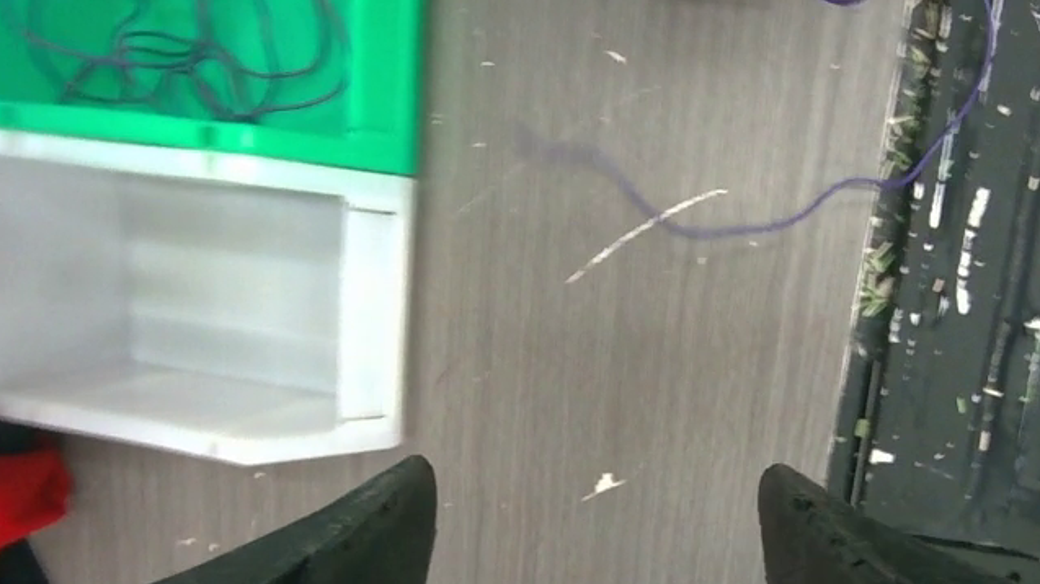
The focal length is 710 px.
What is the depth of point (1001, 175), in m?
0.28
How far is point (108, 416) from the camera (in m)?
0.29
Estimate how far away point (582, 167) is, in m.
0.31
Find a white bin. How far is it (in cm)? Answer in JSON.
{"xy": [180, 279], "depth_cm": 36.2}
